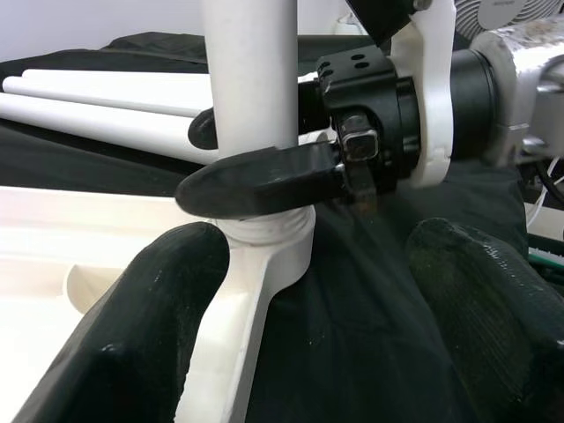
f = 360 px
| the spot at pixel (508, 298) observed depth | 6.3 centimeters |
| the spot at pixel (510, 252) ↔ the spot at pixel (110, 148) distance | 30.4 centimeters |
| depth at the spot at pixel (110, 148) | 30.0 centimeters |
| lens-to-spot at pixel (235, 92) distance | 14.8 centimeters |
